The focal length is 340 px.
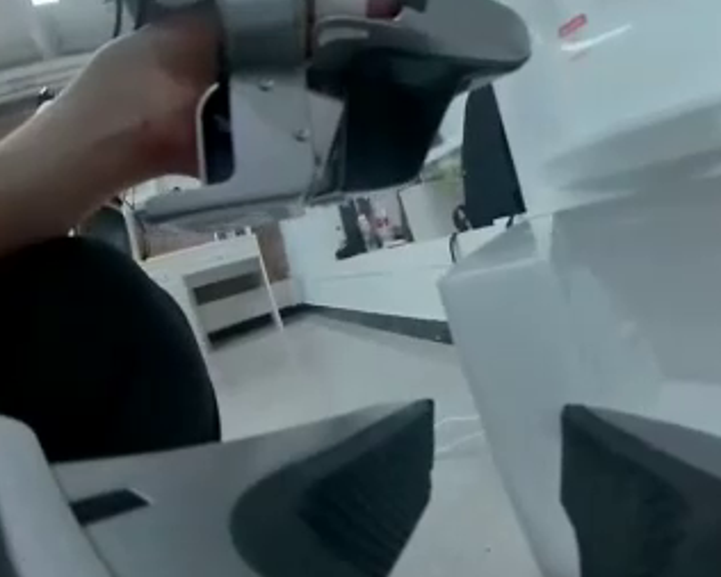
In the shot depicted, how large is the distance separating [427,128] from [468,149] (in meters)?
0.933

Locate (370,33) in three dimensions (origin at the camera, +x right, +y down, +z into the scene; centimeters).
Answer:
(-0.3, -9.8, 11.8)

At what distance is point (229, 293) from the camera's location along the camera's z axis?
3.246 m

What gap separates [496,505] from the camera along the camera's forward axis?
463 mm

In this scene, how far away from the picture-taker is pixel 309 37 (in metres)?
0.118

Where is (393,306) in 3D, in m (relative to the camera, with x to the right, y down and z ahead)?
(0.142, 0.082, 1.561)

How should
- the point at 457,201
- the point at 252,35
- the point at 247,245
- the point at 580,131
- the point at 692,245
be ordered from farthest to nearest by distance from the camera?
1. the point at 247,245
2. the point at 457,201
3. the point at 580,131
4. the point at 692,245
5. the point at 252,35

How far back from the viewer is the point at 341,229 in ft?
7.847

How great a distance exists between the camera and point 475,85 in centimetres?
15.6

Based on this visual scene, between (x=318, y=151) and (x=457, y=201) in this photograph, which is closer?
(x=318, y=151)

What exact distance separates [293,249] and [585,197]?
10.814 feet

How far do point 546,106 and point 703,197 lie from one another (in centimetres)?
18.2

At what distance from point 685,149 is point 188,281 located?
338.2cm

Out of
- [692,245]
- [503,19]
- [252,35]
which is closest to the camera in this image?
[252,35]

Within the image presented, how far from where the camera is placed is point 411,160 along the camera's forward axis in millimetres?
166

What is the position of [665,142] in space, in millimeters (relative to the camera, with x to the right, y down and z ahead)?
(201, -99, 157)

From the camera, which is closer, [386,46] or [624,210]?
[386,46]

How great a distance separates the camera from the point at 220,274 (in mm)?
3117

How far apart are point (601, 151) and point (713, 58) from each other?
121mm

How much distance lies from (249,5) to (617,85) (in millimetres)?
292

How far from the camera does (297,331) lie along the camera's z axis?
2495mm

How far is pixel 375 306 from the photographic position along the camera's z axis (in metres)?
1.768

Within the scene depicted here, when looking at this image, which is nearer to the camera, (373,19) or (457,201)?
(373,19)
